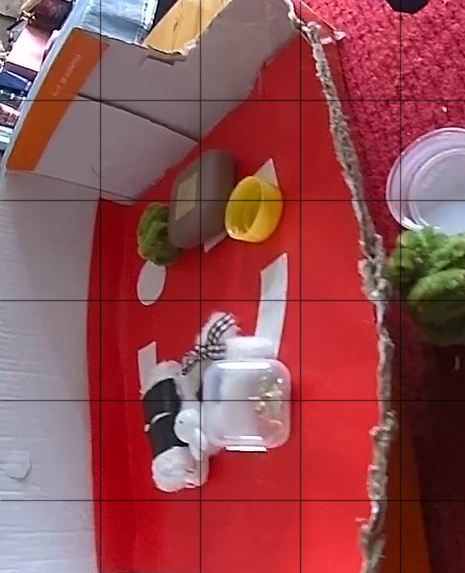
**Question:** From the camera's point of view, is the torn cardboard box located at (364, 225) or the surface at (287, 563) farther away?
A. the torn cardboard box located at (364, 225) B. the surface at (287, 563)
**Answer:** B.

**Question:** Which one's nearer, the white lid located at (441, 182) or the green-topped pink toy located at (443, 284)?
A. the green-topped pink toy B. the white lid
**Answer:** A.

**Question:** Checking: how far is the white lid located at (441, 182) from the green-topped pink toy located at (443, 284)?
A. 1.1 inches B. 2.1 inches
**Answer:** B.

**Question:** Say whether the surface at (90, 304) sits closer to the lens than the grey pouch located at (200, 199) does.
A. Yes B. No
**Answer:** B.

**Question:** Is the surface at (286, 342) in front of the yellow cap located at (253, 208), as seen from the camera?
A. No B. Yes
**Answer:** B.

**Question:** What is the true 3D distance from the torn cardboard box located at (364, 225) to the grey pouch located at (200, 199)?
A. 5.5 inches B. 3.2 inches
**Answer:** A.

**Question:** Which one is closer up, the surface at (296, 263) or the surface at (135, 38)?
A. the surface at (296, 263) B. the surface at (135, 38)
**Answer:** A.

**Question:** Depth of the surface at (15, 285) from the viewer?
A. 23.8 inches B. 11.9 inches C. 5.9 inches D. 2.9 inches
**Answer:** B.

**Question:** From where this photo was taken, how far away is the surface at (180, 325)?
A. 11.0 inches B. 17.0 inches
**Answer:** A.

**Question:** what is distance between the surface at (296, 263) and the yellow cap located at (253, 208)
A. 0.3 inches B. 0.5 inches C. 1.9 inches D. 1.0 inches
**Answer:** C.

